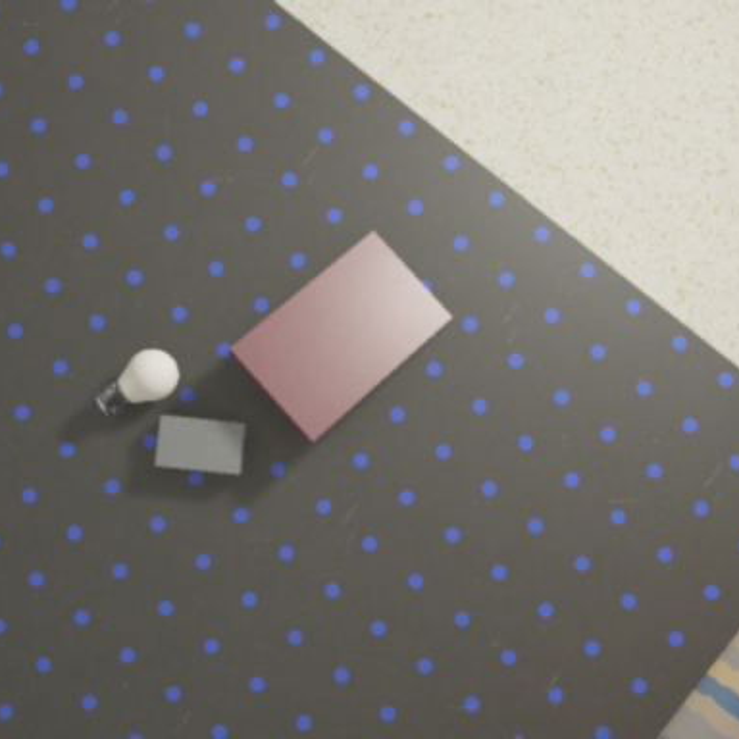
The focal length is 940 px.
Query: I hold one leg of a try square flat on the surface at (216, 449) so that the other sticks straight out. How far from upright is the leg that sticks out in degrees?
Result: 0
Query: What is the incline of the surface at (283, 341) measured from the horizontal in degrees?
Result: 17
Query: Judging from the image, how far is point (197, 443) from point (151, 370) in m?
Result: 0.083
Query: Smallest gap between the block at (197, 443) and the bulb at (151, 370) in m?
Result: 0.015
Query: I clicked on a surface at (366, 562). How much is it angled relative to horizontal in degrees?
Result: 0
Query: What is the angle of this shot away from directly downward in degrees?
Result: 4
